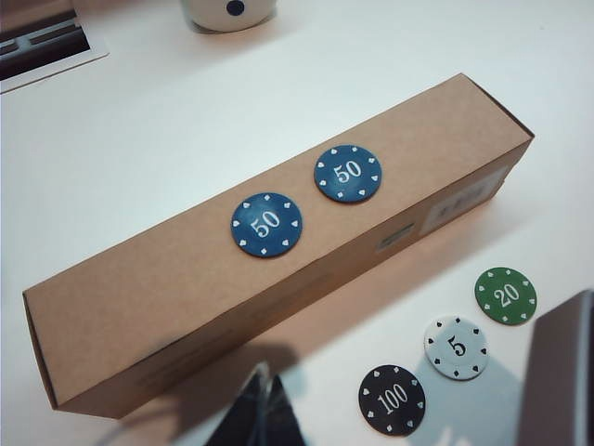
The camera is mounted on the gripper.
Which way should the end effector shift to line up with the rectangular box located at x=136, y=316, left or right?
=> left
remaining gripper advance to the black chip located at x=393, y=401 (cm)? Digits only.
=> 10.4
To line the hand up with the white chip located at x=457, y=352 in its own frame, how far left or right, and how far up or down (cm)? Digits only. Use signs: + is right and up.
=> 10.2, -11.7
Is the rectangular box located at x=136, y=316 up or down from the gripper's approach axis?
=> down
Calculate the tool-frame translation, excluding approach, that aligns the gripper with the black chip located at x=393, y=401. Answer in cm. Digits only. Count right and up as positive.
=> 6.0, -13.4
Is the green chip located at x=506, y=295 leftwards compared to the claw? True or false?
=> False
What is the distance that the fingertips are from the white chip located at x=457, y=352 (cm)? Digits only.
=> 20.0
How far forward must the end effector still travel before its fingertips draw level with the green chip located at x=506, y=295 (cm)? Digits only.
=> 15.6
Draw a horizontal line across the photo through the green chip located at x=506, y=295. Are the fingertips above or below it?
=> Below
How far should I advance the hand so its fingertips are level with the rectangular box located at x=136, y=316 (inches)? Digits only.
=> 3.7
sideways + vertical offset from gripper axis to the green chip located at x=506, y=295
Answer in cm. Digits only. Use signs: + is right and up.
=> 13.9, -9.5
